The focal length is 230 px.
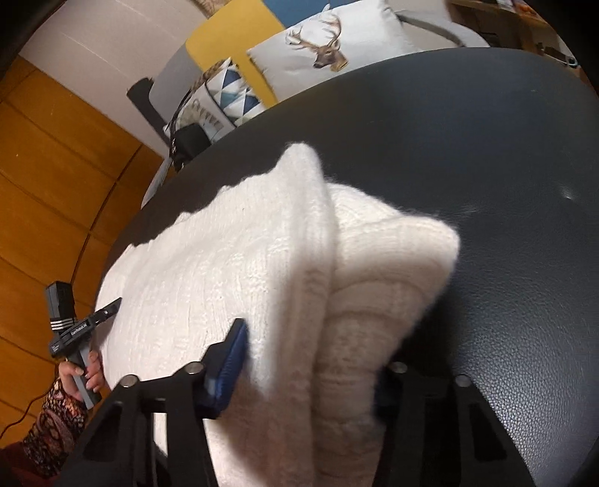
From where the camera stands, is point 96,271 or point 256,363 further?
point 96,271

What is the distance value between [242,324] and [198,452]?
71 mm

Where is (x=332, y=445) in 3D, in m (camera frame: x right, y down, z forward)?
(0.016, 0.075, 0.074)

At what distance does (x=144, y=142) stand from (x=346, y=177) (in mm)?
1811

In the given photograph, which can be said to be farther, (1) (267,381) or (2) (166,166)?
(2) (166,166)

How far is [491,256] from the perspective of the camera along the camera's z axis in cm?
9.4

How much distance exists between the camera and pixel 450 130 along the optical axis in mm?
138

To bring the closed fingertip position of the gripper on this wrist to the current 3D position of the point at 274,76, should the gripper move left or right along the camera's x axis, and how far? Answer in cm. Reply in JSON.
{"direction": "left", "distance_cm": 7.2}

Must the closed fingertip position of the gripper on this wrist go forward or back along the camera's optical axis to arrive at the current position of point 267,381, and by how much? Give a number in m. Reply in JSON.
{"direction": "back", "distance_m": 0.038}

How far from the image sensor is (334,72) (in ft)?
1.74

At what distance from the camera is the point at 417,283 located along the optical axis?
3.60 inches

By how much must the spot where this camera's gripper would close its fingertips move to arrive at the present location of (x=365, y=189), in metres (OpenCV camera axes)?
(0.052, -0.094, 0.035)

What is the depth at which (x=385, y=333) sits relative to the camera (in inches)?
3.52

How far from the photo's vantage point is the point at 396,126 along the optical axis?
0.17 m

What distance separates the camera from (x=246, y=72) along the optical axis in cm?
63.5

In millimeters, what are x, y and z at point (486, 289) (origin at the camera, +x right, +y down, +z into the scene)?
(100, 13, 90)

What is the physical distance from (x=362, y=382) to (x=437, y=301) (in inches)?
2.41

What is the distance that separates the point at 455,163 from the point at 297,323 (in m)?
0.15

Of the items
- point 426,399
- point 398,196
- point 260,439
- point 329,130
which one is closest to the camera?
point 426,399

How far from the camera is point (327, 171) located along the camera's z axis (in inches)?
7.72

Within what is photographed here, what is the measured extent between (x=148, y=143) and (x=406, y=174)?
1849mm

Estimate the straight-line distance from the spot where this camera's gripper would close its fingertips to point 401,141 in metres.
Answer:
0.17

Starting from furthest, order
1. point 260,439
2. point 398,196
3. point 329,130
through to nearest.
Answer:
1. point 329,130
2. point 398,196
3. point 260,439

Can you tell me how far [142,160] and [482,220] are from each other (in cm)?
184.8

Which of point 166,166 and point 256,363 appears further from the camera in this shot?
point 166,166

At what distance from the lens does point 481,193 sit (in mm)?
109

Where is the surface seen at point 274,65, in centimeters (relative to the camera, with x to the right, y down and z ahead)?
(-6.8, -66.9, 56.5)
